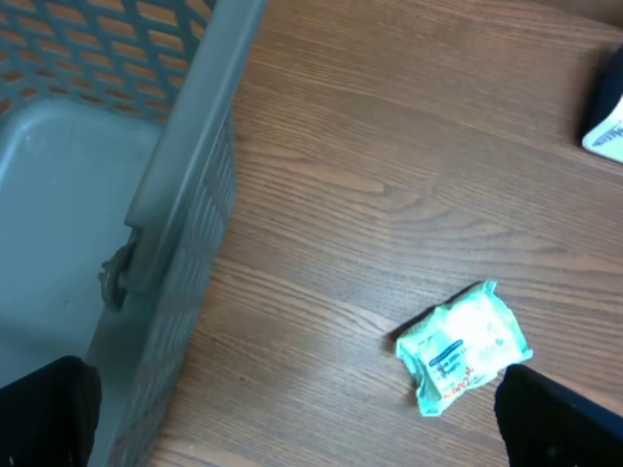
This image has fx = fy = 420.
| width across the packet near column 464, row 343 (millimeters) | 74 |
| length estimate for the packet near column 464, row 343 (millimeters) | 104 |
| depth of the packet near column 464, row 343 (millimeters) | 367 |
